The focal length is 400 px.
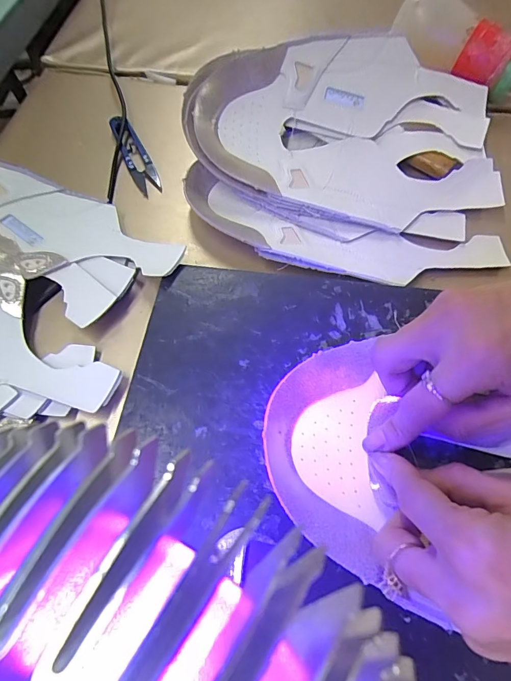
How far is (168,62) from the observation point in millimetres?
428

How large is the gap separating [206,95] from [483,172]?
0.242 m

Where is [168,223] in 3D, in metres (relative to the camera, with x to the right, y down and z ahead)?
(-0.074, -0.100, 0.342)

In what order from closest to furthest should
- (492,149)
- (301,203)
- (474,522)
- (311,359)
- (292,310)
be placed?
(474,522) < (311,359) < (292,310) < (301,203) < (492,149)

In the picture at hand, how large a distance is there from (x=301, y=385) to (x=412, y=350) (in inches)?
2.54

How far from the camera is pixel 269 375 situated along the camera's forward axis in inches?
10.03

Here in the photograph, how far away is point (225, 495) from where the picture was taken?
0.729 ft

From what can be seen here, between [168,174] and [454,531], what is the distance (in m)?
0.344

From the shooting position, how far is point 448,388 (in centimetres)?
19.0

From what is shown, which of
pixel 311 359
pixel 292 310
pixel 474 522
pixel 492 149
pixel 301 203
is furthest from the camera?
pixel 492 149

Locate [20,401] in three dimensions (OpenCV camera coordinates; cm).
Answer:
(-15.2, 4.0, 26.1)

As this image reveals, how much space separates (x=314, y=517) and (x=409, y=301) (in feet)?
0.513

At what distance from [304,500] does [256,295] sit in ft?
0.452

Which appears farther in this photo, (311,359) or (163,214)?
(163,214)

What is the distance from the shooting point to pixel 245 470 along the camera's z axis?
0.751ft

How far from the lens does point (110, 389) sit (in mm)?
266

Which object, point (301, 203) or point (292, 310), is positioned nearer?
point (292, 310)

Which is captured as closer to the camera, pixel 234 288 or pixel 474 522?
pixel 474 522

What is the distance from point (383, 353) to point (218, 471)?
0.113 meters

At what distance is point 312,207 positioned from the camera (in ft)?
1.056

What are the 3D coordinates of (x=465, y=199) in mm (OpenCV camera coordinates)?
(176, -118, 338)

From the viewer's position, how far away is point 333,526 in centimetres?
20.4

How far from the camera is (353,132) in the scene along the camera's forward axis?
1.159ft
